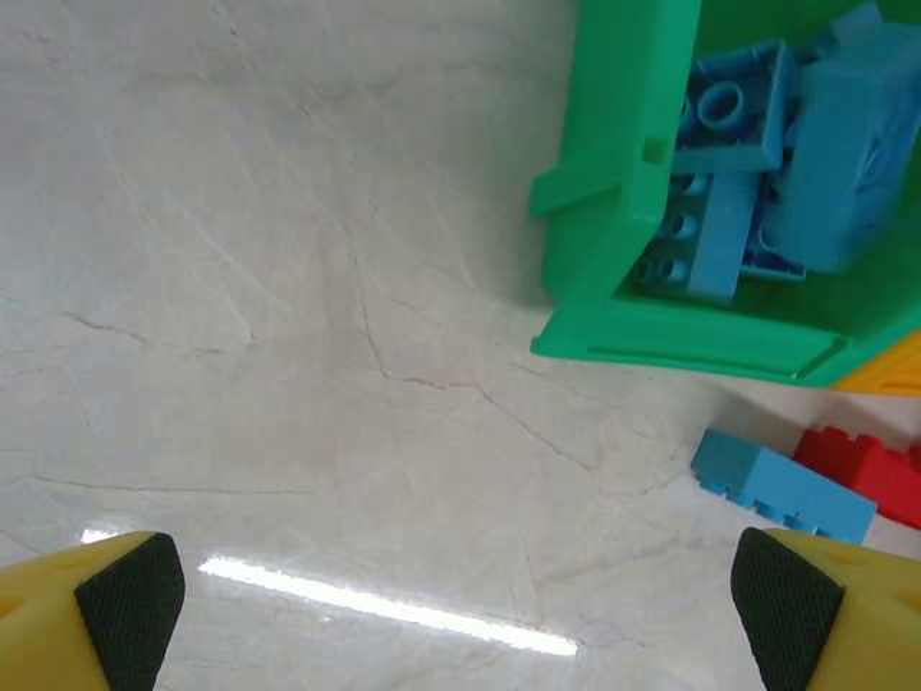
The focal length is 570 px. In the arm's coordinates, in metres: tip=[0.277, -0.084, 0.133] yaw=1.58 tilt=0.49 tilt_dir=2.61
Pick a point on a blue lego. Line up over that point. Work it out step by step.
Blue lego: pixel (783, 485)
Where the gripper would land: (369, 433)
Error right in the image ≈ 0.152 m
Error up in the image ≈ -0.022 m
Image right, in the arm's axes = (cos(yaw), sin(yaw)) = (cos(1.58), sin(1.58)) = (-0.009, 1.000)
Image up, in the arm's axes = (-sin(yaw), cos(yaw)) = (-1.000, -0.009)
Move = error right × image right + error up × image up = 0.152 × (-0.009, 1.000) + (-0.022) × (-1.000, -0.009) = (0.021, 0.152) m
Target = tip + move = (0.277, -0.084) + (0.021, 0.152) = (0.298, 0.068) m
Distance to move = √(0.021² + 0.152²) = 0.153 m
Lined up before the move (within 0.02 m)? 0.153 ≥ 0.02, so no
